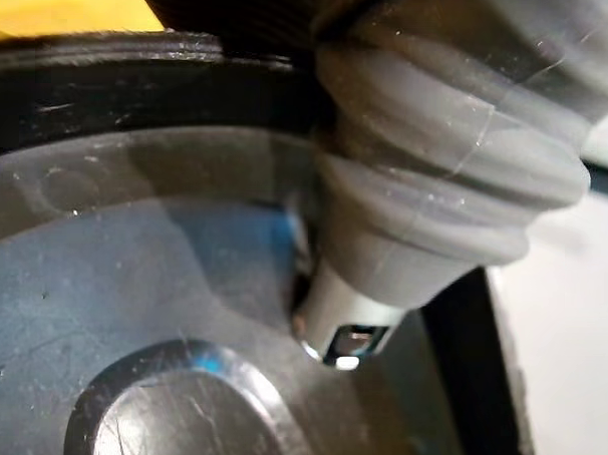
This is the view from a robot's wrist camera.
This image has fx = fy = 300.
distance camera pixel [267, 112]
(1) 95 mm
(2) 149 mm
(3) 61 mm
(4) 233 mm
(1) 95 mm

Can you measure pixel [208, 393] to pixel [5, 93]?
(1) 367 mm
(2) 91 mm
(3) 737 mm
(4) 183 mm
(2) 91 mm

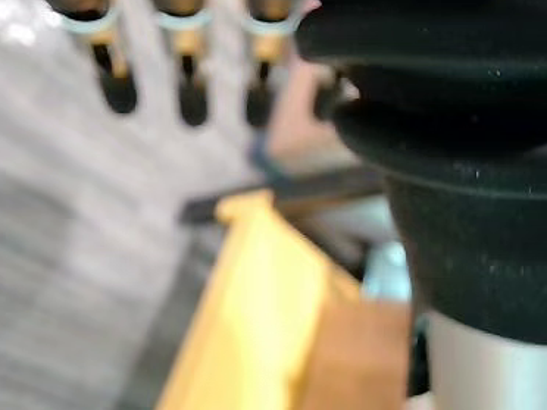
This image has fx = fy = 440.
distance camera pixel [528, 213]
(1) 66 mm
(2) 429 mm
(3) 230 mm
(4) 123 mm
(1) 66 mm

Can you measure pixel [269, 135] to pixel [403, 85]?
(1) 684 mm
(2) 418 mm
(1) 684 mm

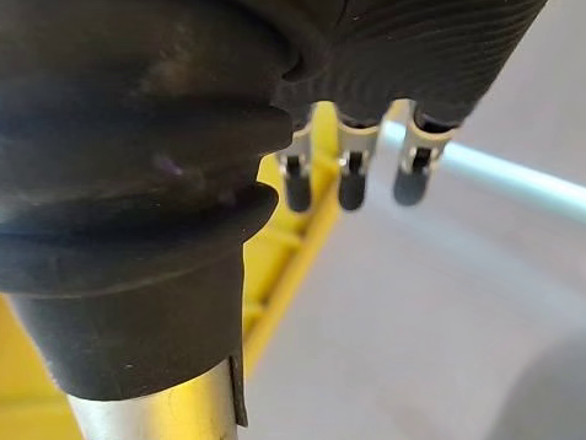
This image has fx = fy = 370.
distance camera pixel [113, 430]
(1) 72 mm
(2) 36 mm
(1) 72 mm

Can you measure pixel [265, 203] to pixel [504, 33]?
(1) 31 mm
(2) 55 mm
(2) 55 mm

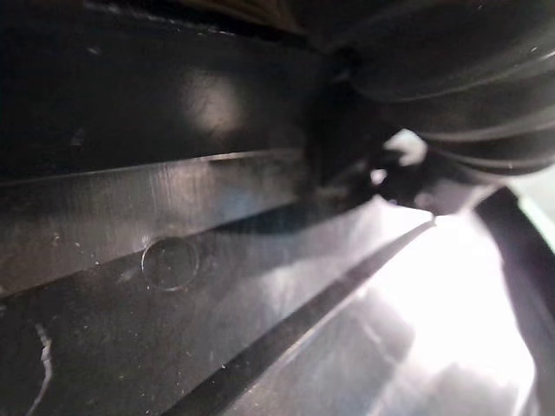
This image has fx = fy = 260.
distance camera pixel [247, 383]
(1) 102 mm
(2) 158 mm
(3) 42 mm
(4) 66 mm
(1) 102 mm

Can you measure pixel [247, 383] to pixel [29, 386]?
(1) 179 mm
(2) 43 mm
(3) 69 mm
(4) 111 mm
(3) 69 mm

